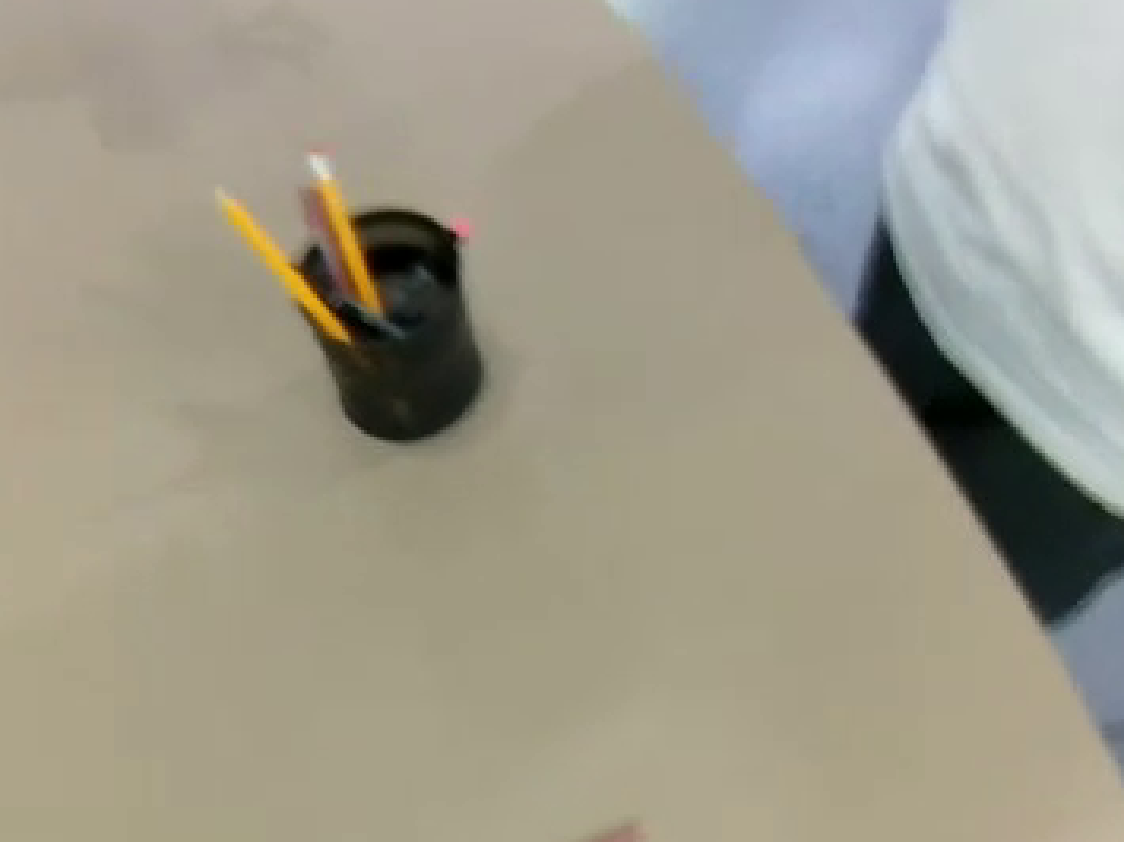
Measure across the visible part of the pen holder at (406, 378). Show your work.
True size ~ 11.9 cm
Opposite edges: (370, 214), (415, 438)
Apparent size = sqrt((415 - 370)**2 + (438 - 214)**2) = 228 px
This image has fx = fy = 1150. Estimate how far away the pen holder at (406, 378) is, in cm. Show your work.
Depth = focal length * true size / apparent size = 1150 * 11.9 / 228 = 60.0 cm
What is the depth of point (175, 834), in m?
0.555
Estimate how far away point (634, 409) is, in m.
0.601
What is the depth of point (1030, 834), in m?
0.486
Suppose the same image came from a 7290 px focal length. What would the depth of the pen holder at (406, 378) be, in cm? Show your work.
Depth = focal length * true size / apparent size = 7290 * 11.9 / 228 = 380.5 cm
